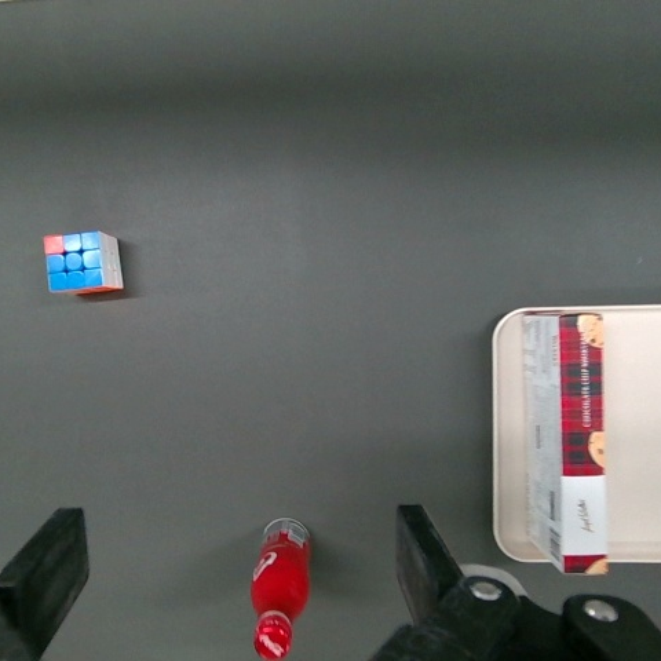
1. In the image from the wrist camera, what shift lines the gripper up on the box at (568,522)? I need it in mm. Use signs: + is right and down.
[+269, +158]
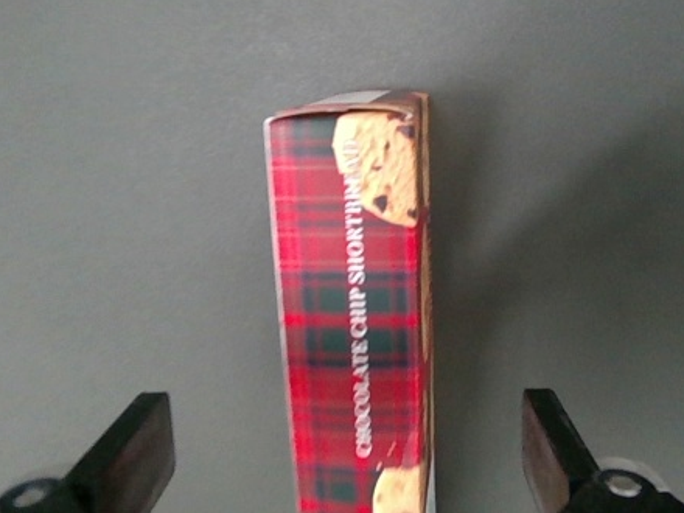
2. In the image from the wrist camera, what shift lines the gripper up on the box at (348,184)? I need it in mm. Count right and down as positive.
[+2, -55]
